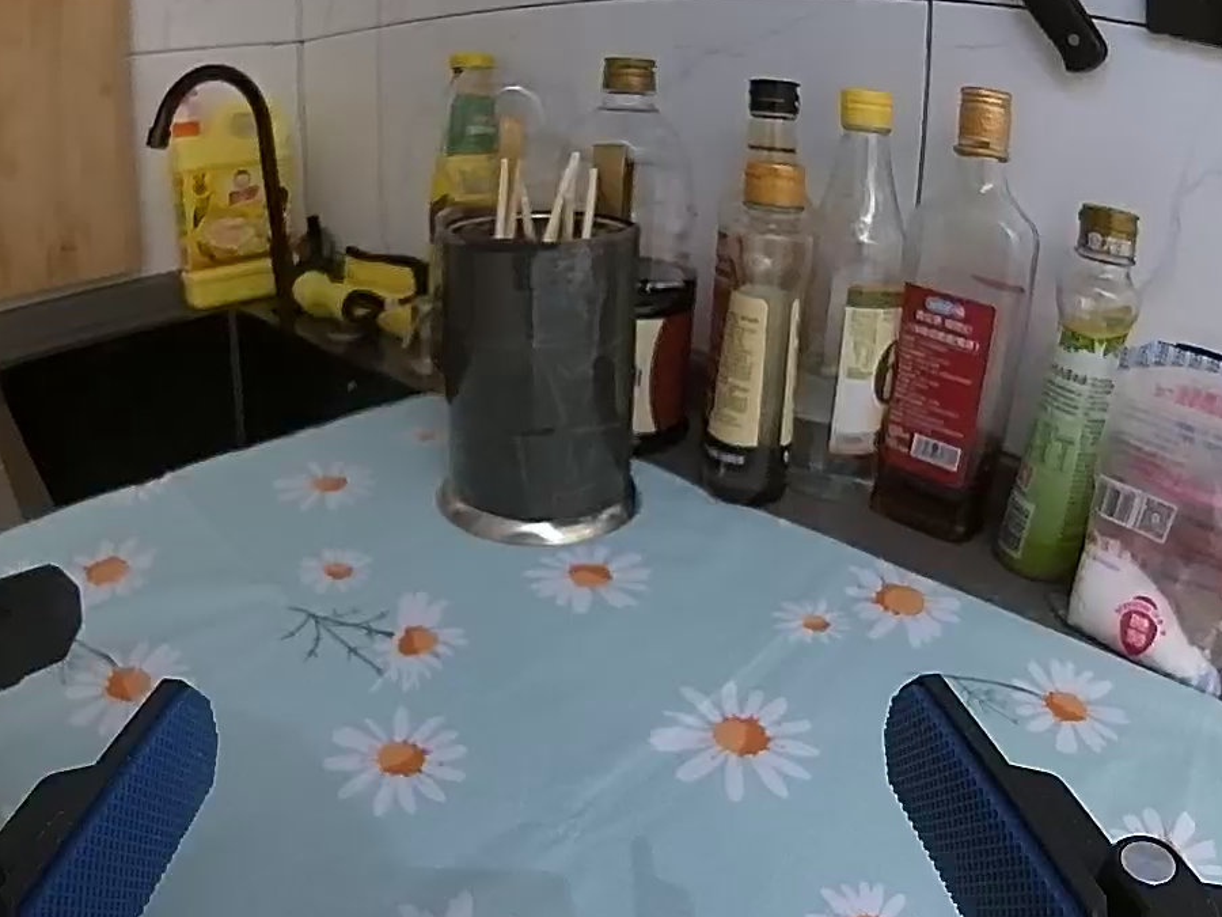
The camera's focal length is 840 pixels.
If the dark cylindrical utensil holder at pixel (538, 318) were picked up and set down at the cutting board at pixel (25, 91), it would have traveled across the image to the left.
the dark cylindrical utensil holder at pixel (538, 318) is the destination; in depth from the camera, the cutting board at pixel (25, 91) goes closer
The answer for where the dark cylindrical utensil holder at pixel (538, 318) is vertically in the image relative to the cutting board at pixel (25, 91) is down.
